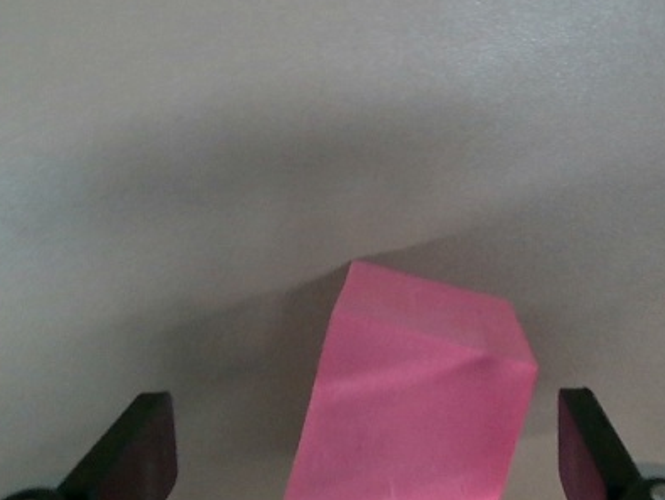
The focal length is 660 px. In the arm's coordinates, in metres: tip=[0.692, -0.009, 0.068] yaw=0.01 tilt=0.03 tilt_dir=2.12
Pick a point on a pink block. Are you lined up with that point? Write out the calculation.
Pink block: at (427, 372)
Where the gripper would land: (372, 367)
Gap right in the picture ≈ 0.015 m
Gap up in the picture ≈ -0.001 m
Picture right, in the arm's axes = (cos(yaw), sin(yaw)) = (cos(0.01), sin(0.01)) = (1.000, 0.010)
Picture up, in the arm's axes = (-sin(yaw), cos(yaw)) = (-0.010, 1.000)
Move = gap right × picture right + gap up × picture up = 0.015 × (1.000, 0.010) + (-0.001) × (-0.010, 1.000) = (0.015, -0.001) m
Goal = tip + move = (0.692, -0.009) + (0.015, -0.001) = (0.707, -0.010) m
Distance to move = √(0.015² + (-0.001)²) = 0.015 m
Lined up (within 0.02 m)? 0.015 < 0.02, so yes
